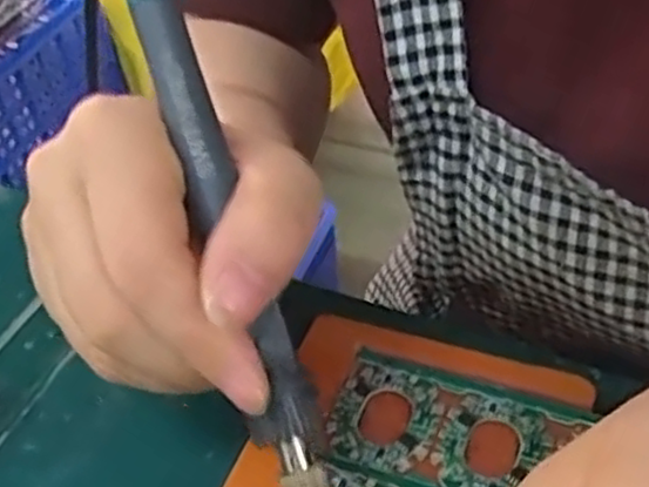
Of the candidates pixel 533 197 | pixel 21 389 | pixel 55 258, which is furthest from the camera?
pixel 21 389

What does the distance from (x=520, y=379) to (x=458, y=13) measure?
11.1cm

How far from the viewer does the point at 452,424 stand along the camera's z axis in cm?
24.4

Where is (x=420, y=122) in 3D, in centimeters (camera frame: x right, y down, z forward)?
(3.0, -3.7, 25.7)

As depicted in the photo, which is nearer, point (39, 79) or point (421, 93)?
point (421, 93)

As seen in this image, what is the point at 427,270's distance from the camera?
0.30 meters

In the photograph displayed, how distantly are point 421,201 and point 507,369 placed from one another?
64 mm

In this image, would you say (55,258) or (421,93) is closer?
(55,258)

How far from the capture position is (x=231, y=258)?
7.19 inches

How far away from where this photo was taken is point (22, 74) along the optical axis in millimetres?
1120

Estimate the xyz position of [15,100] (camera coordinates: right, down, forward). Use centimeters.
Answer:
(-40.2, -18.4, 111.5)

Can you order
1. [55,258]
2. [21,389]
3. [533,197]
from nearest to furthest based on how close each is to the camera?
[55,258], [533,197], [21,389]

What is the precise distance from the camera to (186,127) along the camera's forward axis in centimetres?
20.1

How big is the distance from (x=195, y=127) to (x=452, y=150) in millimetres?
90

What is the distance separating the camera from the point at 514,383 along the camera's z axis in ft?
0.83

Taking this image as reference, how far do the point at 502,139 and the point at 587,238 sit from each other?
37 mm

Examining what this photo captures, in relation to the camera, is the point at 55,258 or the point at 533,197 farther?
the point at 533,197

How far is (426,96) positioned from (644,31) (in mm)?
66

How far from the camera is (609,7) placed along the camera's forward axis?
212 millimetres

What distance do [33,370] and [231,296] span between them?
0.454 feet

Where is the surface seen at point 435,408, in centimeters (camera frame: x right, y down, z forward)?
(3.5, 5.1, 24.8)

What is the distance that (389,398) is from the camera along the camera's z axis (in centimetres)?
25.2

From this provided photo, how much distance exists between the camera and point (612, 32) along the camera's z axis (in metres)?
0.21
